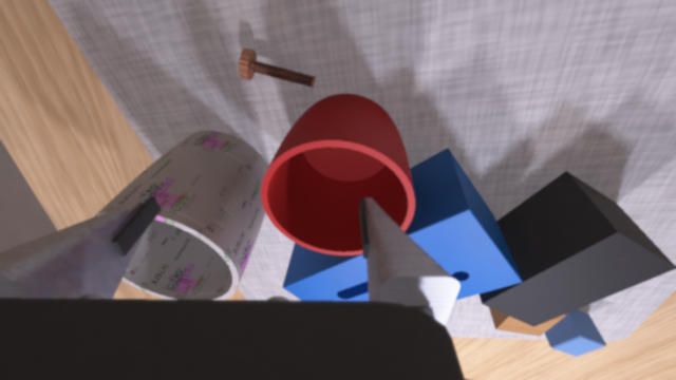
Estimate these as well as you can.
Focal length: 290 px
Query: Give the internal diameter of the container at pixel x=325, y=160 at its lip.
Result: About 2.5 inches.
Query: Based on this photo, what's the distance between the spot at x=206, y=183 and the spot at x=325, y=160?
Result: About 2.8 inches.
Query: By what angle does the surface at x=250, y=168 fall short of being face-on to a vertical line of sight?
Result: About 86°.
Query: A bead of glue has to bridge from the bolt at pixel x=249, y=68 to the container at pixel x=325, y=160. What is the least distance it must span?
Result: About 0.3 inches.
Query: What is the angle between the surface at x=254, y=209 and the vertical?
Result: About 2°.
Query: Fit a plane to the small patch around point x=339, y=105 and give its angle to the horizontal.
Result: About 84°.
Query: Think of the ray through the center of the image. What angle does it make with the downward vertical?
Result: About 40°.
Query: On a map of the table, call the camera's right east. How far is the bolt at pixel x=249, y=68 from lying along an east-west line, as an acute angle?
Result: About 13°.
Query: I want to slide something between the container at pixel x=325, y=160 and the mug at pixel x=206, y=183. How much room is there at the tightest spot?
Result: About 0.7 inches.
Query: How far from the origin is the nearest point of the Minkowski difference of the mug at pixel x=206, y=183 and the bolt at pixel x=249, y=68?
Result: About 1.6 inches.
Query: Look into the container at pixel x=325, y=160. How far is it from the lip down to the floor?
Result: About 2.2 inches.
